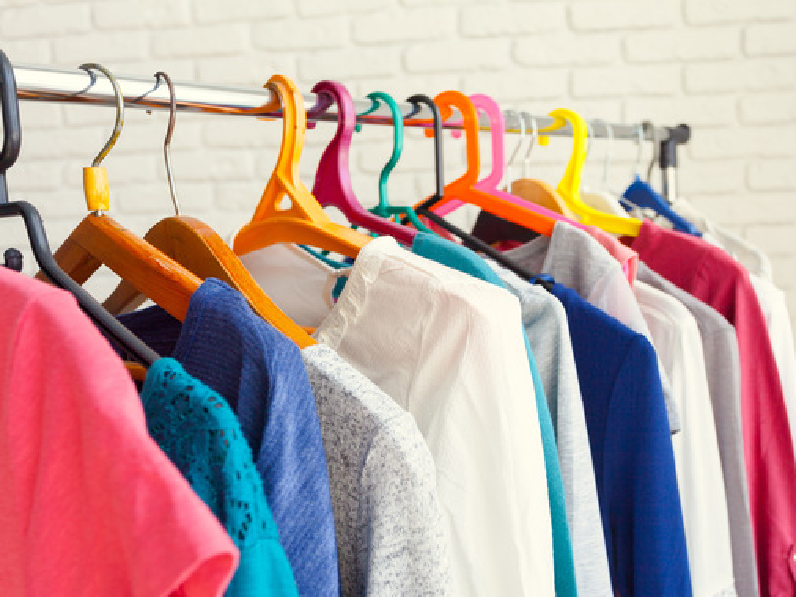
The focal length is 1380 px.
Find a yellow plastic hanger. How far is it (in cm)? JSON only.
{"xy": [293, 189], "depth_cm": 151.7}
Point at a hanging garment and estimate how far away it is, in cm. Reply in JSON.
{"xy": [590, 282], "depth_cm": 167.0}
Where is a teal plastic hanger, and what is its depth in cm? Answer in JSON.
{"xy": [392, 164], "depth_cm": 169.9}
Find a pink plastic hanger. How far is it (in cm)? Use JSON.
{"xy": [342, 175], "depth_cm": 162.7}
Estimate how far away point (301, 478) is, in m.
1.17
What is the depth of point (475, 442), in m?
1.32
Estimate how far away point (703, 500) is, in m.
1.65
